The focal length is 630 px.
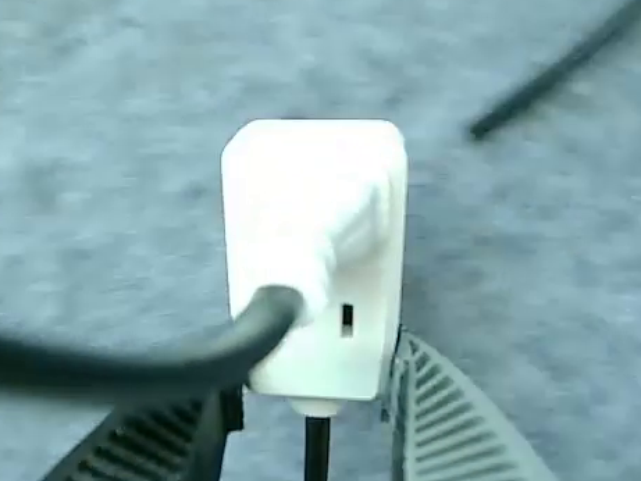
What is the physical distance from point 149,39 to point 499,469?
0.118m

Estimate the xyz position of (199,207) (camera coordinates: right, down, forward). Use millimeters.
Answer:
(-30, -8, 155)

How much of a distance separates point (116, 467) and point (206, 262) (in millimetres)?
76

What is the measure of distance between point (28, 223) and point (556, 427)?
5.66 inches

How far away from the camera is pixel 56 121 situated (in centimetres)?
15.4

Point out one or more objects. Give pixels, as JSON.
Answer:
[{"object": "white socket", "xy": [313, 200]}, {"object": "plug", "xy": [351, 230]}]

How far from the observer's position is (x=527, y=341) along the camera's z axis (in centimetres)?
15.3

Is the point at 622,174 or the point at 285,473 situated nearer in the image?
the point at 622,174

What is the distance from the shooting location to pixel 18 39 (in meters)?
0.151

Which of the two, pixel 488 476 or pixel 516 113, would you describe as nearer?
pixel 488 476

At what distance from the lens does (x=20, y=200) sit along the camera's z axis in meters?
0.160

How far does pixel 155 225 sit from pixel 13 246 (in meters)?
0.040

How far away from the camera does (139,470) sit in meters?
0.088

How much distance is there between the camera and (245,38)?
145mm

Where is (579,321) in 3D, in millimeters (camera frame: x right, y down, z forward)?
(61, 19, 151)

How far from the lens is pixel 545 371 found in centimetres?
15.4

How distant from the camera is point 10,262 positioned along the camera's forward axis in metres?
0.165
